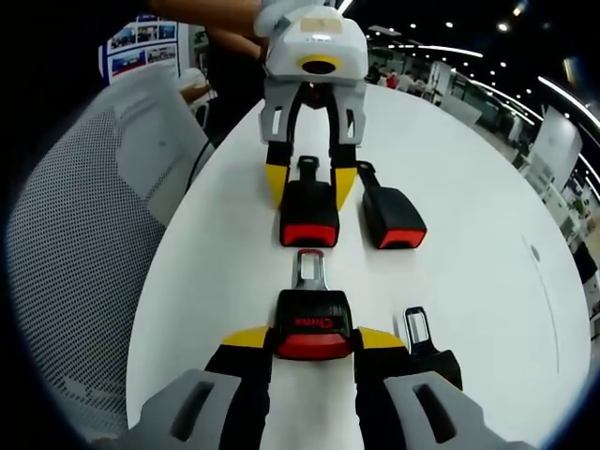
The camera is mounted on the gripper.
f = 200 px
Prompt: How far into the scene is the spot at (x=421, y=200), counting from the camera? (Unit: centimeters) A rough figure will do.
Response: 24cm

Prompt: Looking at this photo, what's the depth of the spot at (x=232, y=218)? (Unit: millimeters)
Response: 198mm

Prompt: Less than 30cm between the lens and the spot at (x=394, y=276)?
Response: yep

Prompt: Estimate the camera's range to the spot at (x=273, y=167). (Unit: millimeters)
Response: 180mm

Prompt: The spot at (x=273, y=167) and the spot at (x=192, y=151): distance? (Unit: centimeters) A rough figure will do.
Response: 19cm

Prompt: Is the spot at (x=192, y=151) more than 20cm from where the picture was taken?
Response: yep

